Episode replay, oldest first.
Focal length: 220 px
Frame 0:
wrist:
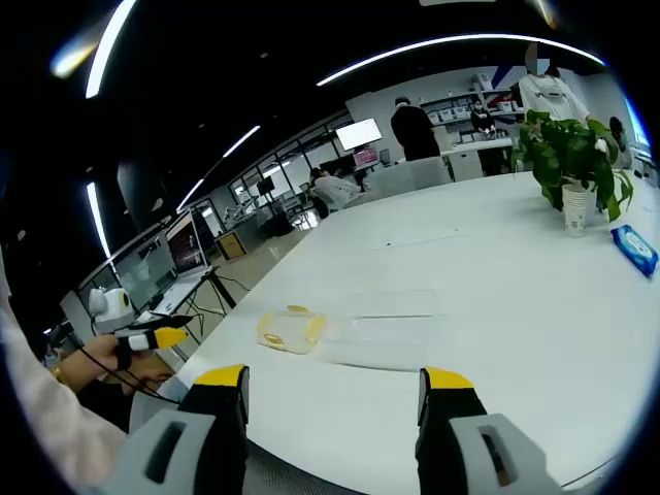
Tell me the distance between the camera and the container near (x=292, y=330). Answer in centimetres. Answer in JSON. {"answer_cm": 45.2}
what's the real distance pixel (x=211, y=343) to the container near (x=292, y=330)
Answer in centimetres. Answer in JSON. {"answer_cm": 29.8}
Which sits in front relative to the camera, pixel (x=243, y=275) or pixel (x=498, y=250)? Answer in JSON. {"answer": "pixel (x=498, y=250)"}
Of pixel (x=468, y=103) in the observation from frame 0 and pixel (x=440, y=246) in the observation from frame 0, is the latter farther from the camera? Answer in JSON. {"answer": false}
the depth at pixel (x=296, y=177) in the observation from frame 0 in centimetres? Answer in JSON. {"answer_cm": 504.0}
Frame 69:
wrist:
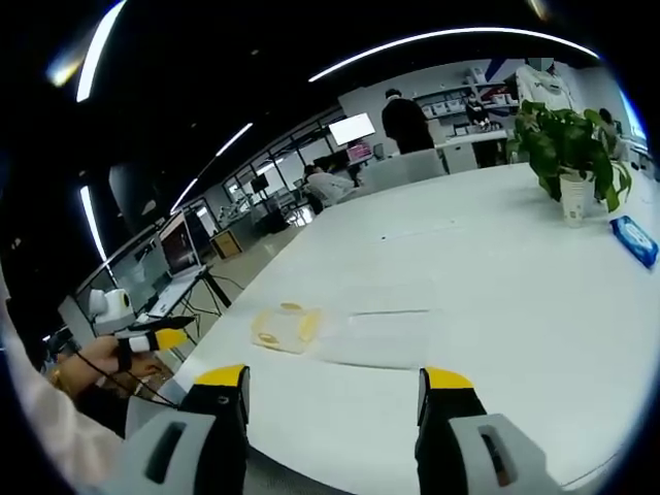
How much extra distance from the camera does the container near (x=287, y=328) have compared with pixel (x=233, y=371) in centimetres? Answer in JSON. {"answer_cm": 35.6}
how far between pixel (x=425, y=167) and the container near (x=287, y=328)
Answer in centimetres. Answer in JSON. {"answer_cm": 100.9}
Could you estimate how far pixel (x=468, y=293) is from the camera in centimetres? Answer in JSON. {"answer_cm": 30.7}
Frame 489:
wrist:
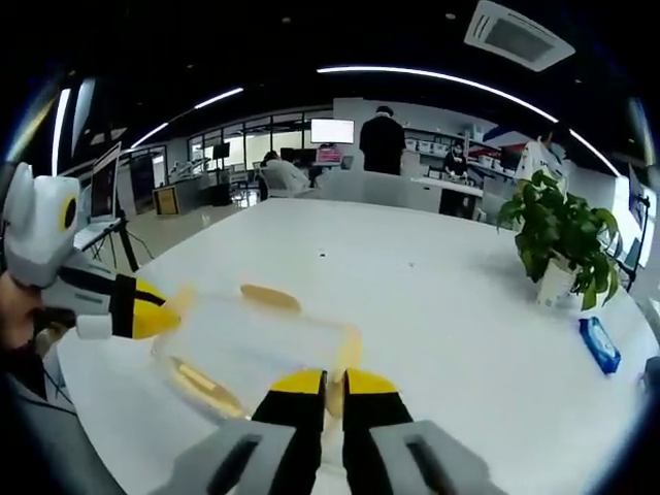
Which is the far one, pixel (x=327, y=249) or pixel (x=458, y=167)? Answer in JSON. {"answer": "pixel (x=458, y=167)"}
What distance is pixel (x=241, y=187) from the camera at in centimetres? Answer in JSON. {"answer_cm": 433.5}
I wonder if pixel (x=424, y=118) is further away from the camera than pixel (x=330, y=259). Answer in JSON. {"answer": true}
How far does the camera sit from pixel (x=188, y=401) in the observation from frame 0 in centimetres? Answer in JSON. {"answer_cm": 6.0}
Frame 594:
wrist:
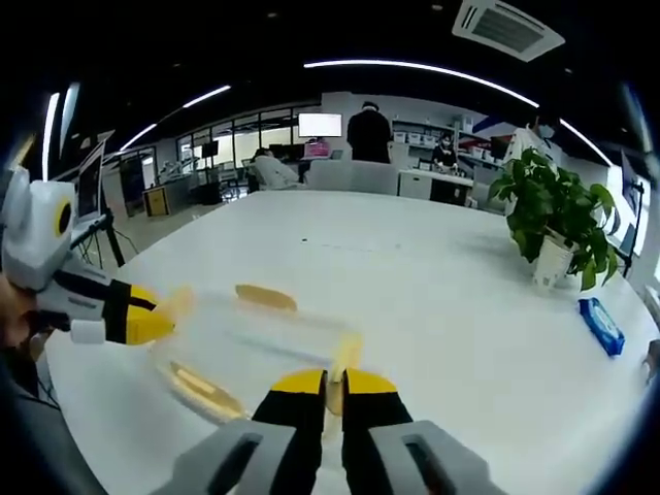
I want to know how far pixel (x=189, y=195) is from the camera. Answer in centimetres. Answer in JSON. {"answer_cm": 373.1}
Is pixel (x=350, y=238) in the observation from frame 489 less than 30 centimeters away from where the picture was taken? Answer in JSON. {"answer": false}
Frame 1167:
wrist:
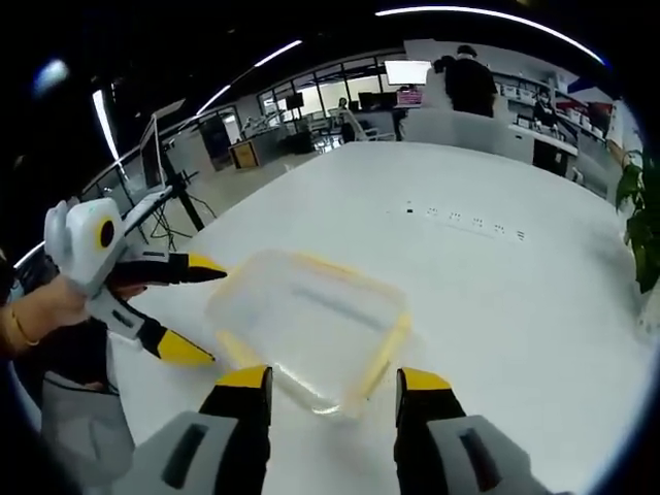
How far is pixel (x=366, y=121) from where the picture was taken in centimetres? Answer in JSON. {"answer_cm": 322.0}
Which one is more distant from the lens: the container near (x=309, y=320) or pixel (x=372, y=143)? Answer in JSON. {"answer": "pixel (x=372, y=143)"}
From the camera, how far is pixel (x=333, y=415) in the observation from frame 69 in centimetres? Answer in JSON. {"answer_cm": 23.5}
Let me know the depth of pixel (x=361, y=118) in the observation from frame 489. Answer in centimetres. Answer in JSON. {"answer_cm": 365.7}
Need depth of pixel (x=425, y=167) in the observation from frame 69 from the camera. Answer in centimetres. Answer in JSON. {"answer_cm": 96.8}
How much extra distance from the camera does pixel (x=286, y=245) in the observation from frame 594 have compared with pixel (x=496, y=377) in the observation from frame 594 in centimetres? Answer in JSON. {"answer_cm": 30.3}
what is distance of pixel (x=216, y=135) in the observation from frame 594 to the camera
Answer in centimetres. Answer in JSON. {"answer_cm": 422.6}
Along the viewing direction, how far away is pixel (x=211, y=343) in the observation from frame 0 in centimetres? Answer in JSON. {"answer_cm": 54.0}
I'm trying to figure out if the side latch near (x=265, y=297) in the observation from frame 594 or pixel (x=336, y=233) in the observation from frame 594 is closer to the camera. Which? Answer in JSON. {"answer": "side latch near (x=265, y=297) in the observation from frame 594"}
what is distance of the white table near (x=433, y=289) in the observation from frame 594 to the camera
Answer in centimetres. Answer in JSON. {"answer_cm": 32.9}
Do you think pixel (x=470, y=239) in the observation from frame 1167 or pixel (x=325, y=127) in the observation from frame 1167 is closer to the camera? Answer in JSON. {"answer": "pixel (x=470, y=239) in the observation from frame 1167"}
